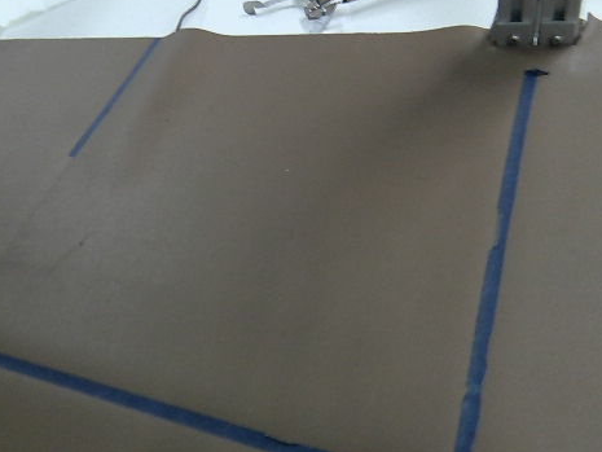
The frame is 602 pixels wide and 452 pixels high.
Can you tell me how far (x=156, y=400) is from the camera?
0.384 meters

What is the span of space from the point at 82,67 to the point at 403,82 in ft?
1.235

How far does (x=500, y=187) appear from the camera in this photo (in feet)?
1.429

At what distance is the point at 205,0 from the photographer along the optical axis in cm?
92.5

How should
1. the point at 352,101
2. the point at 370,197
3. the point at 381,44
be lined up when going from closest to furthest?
the point at 370,197
the point at 352,101
the point at 381,44

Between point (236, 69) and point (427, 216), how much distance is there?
0.914 feet

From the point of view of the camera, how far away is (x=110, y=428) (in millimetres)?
378

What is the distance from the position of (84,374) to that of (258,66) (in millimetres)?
343

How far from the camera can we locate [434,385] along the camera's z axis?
1.160ft

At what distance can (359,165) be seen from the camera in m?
0.480

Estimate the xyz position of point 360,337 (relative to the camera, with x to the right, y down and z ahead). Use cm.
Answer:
(3.7, 7.1, 38.3)

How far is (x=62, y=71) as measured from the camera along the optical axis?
682 mm

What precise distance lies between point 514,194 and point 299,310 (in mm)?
170

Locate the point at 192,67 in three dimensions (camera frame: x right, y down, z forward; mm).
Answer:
(-115, -167, 626)

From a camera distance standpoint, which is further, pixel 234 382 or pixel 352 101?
pixel 352 101

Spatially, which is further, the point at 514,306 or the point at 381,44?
the point at 381,44

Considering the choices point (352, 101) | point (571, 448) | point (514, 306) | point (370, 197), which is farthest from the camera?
point (352, 101)

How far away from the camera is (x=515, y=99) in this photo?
48.9cm

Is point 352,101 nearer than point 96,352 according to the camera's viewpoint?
No

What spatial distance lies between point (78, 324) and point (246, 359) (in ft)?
0.459

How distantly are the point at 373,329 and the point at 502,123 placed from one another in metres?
0.203

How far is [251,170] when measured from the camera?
0.505 meters

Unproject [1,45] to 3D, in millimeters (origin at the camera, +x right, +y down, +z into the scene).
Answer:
(-392, -237, 761)
